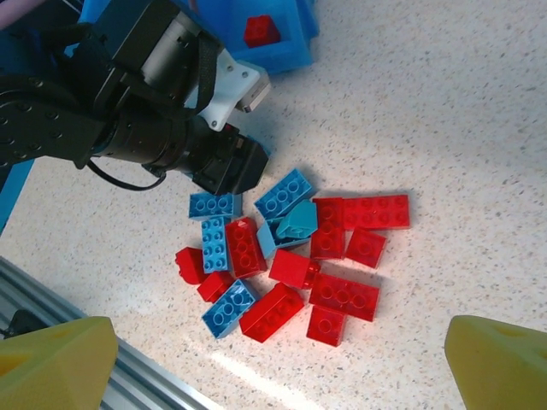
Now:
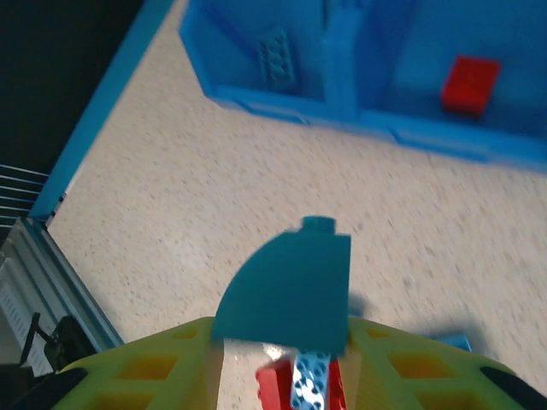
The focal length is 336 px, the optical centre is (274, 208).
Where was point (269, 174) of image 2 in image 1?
hidden
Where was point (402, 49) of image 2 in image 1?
[230, 32]
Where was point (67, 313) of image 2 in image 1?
[20, 308]
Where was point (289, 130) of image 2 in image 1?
hidden
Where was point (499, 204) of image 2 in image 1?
[302, 94]
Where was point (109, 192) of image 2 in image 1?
[48, 197]
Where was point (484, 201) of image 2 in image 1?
[294, 96]
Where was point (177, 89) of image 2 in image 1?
hidden
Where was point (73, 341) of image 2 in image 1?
[28, 326]
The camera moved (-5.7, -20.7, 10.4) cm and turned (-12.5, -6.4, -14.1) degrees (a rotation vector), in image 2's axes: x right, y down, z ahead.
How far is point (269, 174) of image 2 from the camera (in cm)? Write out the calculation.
In image 1: hidden, so can't triangulate
Depth ≈ 36.2 cm
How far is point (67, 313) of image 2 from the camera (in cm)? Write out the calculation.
In image 1: (20, 308)
Lens distortion: small
With the camera's turn undone = (20, 308) rotated by (12.5, 6.4, 14.1) degrees = (72, 174)
Disparity in y = 174 − 313 = -139 px
Pixels from centre = 174 − 208 = -34 px
Depth = (focal length × move down − pixels from centre × move ahead) / disparity = (336 × (-20.7) − (-34) × 10.4) / (-139) = (-6955.2 − (-353.6)) / (-139) = -6601.6 / (-139) = 47.5 cm
